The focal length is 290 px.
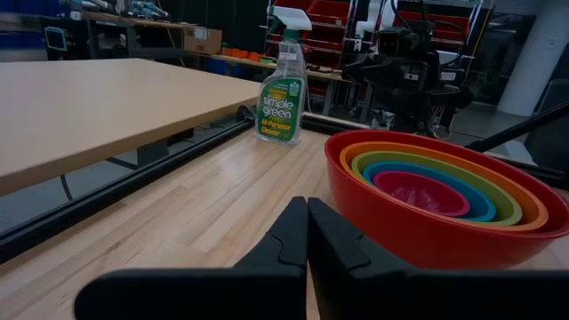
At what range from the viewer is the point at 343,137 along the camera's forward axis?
415mm

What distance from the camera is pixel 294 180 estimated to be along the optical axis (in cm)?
50.8

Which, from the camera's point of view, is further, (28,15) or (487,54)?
(487,54)

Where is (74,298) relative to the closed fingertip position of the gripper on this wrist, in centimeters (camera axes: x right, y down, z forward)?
(-19.6, 9.9, 13.9)

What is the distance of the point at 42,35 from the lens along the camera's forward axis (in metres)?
3.47

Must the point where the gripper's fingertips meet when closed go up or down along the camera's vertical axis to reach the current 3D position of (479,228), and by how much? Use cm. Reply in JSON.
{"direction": "down", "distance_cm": 3.4}

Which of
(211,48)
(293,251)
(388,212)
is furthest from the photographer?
(211,48)

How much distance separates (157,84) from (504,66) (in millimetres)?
5429

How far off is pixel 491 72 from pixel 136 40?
5315 mm

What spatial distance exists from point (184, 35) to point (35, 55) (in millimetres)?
1941

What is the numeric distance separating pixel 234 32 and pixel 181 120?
440.9cm

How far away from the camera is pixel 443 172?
40.6 cm

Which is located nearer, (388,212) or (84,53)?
(388,212)

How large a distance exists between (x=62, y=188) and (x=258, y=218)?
0.929ft

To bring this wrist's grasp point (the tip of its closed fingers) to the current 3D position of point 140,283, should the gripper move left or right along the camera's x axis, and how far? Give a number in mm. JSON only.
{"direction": "left", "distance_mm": 28}

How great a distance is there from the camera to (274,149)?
62.8cm

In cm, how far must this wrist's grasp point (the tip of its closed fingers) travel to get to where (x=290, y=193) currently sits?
35.8

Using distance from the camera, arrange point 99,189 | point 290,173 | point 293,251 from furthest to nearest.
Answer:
1. point 290,173
2. point 99,189
3. point 293,251

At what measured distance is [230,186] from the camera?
46.2 cm

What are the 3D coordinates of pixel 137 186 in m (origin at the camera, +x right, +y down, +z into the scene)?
(-0.217, 0.034, 0.416)

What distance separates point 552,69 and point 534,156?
4.03m

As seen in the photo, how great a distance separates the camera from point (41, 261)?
27.8 centimetres

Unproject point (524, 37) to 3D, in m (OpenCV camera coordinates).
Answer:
(3.594, -1.890, 4.298)

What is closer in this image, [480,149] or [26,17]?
[480,149]

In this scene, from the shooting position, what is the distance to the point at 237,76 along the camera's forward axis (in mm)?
3536

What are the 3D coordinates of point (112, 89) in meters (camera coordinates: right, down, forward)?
(-0.461, -0.195, 0.754)

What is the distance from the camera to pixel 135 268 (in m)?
0.29
